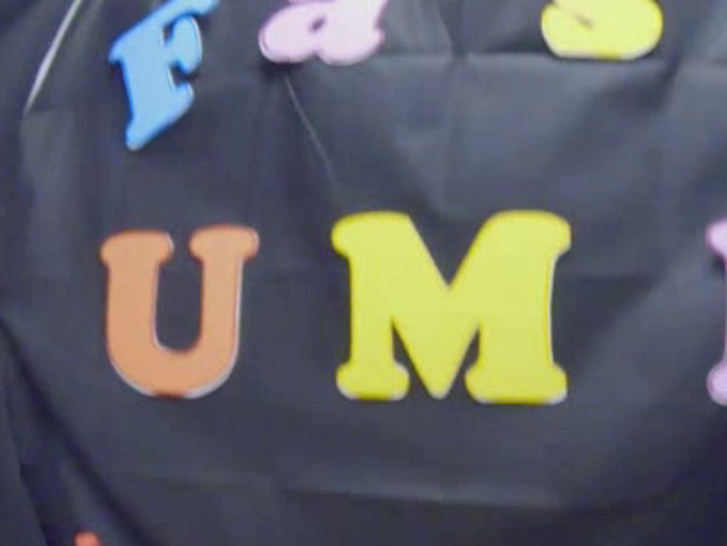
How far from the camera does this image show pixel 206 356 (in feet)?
3.004

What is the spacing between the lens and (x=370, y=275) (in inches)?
32.68

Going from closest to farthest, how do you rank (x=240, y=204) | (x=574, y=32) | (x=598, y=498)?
(x=598, y=498) < (x=574, y=32) < (x=240, y=204)

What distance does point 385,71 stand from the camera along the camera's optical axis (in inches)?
33.14

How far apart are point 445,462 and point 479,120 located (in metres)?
0.529

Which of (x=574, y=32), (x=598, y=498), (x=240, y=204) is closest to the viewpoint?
(x=598, y=498)

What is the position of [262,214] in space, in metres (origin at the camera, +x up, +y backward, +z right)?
(0.102, -0.894, -0.157)

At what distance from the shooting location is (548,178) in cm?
75.3

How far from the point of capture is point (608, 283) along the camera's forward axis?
719mm

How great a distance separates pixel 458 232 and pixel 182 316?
46.4 cm

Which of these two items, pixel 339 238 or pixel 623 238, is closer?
pixel 623 238

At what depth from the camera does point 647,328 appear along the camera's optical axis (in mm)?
694

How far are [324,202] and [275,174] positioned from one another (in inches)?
4.05

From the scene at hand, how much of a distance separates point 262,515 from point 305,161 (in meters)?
0.593

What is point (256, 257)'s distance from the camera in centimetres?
89.1

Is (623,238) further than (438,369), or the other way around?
(438,369)

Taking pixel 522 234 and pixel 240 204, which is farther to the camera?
pixel 240 204

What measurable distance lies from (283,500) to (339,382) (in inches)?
9.08

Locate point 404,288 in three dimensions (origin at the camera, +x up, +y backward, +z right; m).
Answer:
(-0.025, -0.812, 0.056)

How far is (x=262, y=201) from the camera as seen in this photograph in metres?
0.896

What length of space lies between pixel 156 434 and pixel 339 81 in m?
0.674

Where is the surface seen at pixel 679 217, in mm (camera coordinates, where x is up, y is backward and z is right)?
(91, -692, 393)

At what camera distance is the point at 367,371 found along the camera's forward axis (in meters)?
0.824
